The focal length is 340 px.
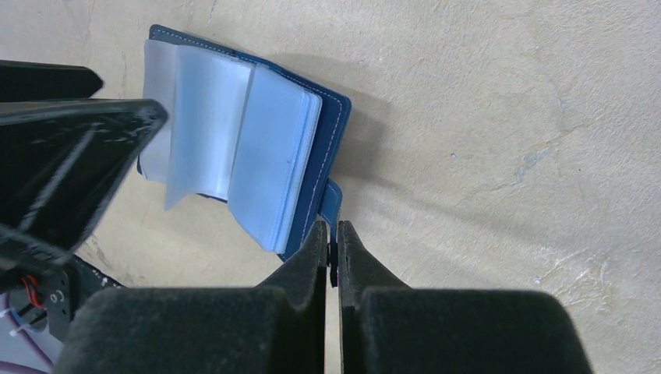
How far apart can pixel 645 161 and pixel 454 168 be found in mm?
80

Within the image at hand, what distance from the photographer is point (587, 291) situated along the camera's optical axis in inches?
6.68

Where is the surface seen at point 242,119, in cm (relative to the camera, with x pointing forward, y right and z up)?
(18.8, -5.2, 4.1)

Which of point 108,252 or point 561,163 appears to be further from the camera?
point 108,252

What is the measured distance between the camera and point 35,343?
42.4 centimetres

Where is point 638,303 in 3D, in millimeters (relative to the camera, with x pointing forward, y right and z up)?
(162, 146, -54)

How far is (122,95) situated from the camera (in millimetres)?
261

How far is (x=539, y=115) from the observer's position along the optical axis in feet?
0.52

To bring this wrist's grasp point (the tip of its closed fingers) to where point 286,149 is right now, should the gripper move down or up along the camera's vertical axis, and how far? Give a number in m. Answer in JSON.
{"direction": "up", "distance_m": 0.037}

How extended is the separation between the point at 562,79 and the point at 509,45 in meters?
0.03

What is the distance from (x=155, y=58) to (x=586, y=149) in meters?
0.22

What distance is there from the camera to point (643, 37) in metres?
0.14

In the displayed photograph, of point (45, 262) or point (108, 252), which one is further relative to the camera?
point (108, 252)

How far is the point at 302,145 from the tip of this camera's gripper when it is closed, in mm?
43

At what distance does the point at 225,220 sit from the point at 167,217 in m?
0.06

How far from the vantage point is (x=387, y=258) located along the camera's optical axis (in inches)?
8.23

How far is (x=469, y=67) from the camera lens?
164 mm

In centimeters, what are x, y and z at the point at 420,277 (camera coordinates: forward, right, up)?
(20.4, 5.0, -5.1)

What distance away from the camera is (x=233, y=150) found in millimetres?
198

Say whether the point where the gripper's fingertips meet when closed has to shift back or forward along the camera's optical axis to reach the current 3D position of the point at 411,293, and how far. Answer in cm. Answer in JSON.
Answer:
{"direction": "back", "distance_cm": 11.6}

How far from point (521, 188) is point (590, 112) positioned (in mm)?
44

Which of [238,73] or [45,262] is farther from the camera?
[238,73]

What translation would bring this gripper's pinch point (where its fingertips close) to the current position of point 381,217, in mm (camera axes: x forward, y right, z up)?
(54, 28, 0)

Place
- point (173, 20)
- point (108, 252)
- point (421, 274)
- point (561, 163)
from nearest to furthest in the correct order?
1. point (561, 163)
2. point (421, 274)
3. point (173, 20)
4. point (108, 252)

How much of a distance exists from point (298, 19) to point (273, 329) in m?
0.19

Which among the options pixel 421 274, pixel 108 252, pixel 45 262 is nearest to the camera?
pixel 45 262

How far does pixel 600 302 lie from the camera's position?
0.17 metres
